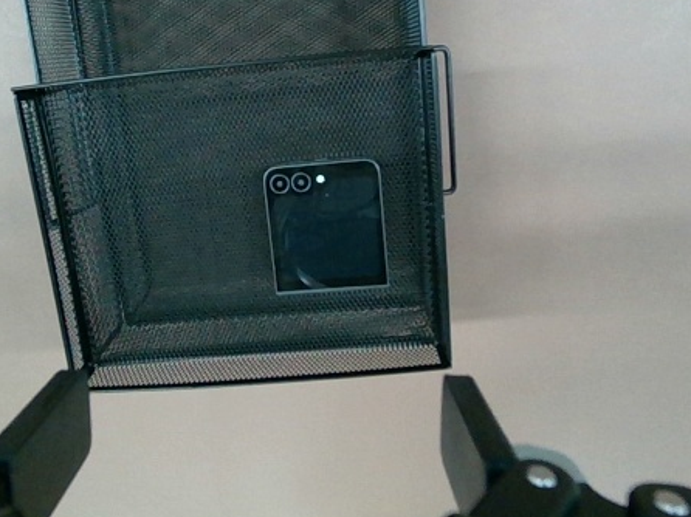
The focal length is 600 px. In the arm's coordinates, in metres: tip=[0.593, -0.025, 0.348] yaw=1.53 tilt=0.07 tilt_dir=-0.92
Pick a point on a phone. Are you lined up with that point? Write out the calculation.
Phone: pixel (323, 203)
Spot straight below the gripper: (308, 212)
Offset right in the image ≈ 0.010 m
Offset up in the image ≈ 0.006 m
Image right, in the arm's axes = (cos(yaw), sin(yaw)) = (cos(1.53), sin(1.53)) = (0.041, 0.999)
Image up, in the arm's axes = (-sin(yaw), cos(yaw)) = (-0.999, 0.041)
Move = offset right × image right + offset up × image up = 0.010 × (0.041, 0.999) + 0.006 × (-0.999, 0.041) = (-0.006, 0.010) m
Goal = tip + move = (0.593, -0.025) + (-0.006, 0.010) = (0.587, -0.015) m
Length of the move = √((-0.006)² + 0.010²) = 0.012 m
Lined up (within 0.02 m)? 0.012 < 0.02, so yes
